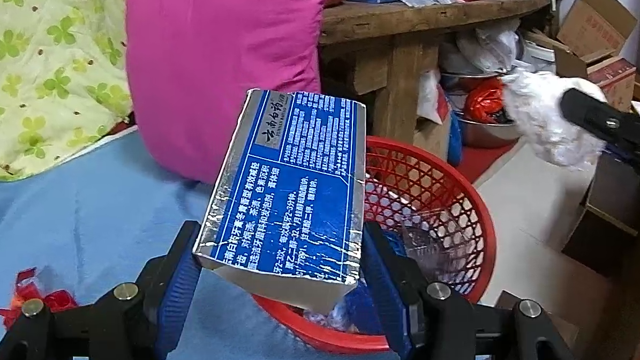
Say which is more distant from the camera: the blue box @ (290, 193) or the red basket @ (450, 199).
Looks like the red basket.
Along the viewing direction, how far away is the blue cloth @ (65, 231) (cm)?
It's 47.5 centimetres away.
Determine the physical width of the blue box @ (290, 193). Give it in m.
It's about 0.056 metres across.
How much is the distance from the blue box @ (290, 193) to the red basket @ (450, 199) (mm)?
It's about 266 millimetres.
